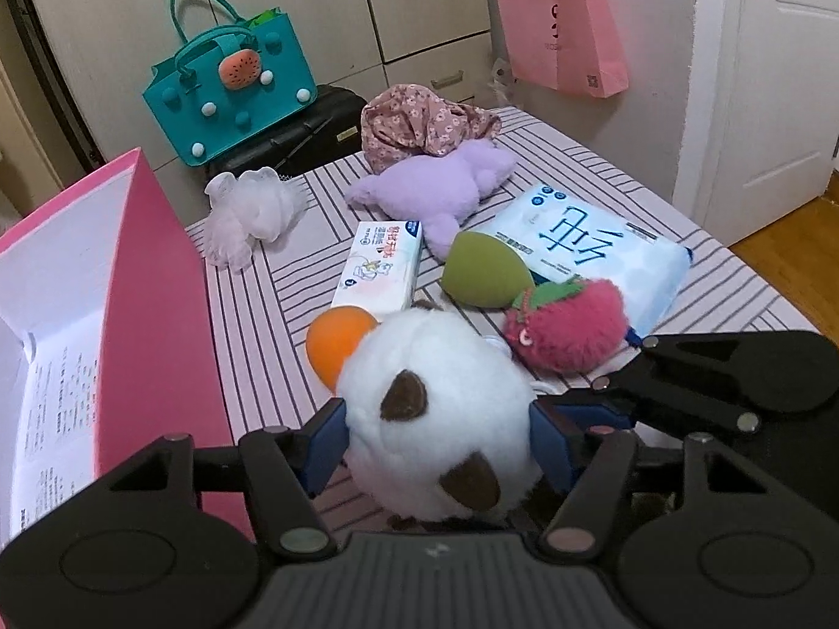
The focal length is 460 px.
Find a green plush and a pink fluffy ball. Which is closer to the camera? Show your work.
Green plush: pixel (485, 274), depth ≈ 23.5 cm
Pink fluffy ball: pixel (570, 334), depth ≈ 18.6 cm
Comparison: 18.6 < 23.5
Closer to the camera: pink fluffy ball
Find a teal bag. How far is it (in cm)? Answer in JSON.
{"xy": [238, 78], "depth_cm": 66.2}
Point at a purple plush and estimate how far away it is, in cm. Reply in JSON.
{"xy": [435, 191], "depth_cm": 28.6}
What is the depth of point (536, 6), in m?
0.804
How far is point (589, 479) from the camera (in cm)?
7.3
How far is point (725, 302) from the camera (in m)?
0.225
